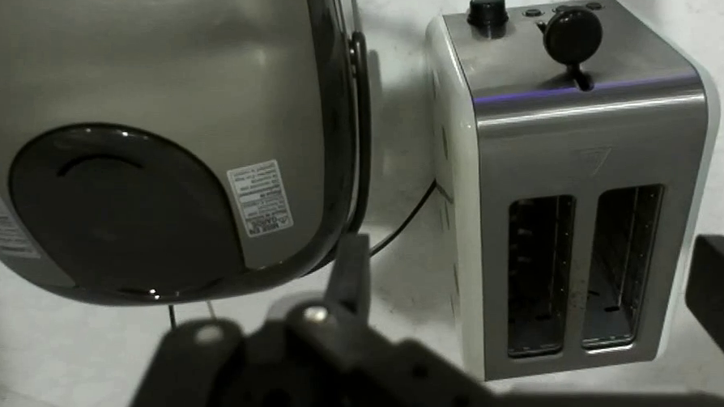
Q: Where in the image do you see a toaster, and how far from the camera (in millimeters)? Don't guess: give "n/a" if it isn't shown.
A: (581, 149), 320 millimeters
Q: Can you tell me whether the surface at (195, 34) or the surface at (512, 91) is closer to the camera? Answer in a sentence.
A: The closer one is the surface at (195, 34).
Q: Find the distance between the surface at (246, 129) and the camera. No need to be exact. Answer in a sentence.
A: The surface at (246, 129) sits about 290 millimeters away.
